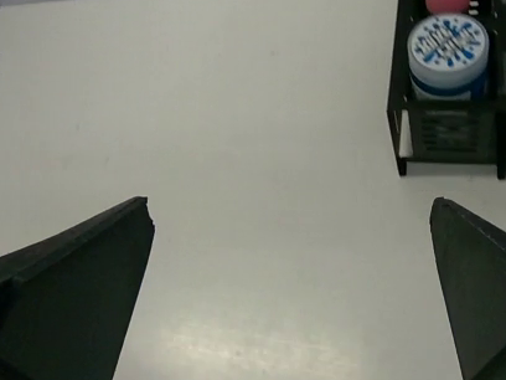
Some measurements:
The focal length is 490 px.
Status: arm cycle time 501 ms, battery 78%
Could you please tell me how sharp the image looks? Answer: The image is somewhat soft and grainy, with little fine detail.
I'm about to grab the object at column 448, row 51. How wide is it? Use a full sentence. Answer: The estimated width of the object at column 448, row 51 is 61 mm.
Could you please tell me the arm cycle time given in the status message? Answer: The arm cycle time is 501 ms.
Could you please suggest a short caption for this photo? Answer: Gripper above a pale, mostly empty surface
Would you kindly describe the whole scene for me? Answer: Two dark gripper fingers reach in from the lower left and lower right over a pale, mostly bare surface. In the upper right corner, a black holder contains a round container with a white top marked with blue splashes, and part of a pinkish-red object shows beside it.
